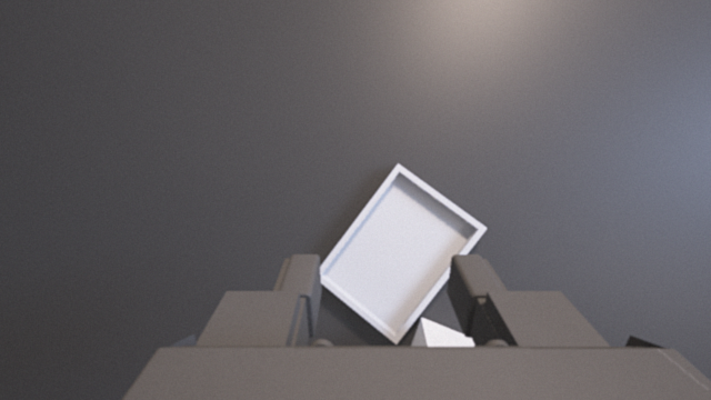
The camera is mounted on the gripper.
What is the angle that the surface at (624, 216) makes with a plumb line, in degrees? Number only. 90
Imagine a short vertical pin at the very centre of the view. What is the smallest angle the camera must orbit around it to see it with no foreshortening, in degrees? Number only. 82
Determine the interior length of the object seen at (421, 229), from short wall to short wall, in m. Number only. 0.090
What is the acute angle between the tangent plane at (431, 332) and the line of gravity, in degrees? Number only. 0
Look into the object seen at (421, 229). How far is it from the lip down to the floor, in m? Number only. 0.008
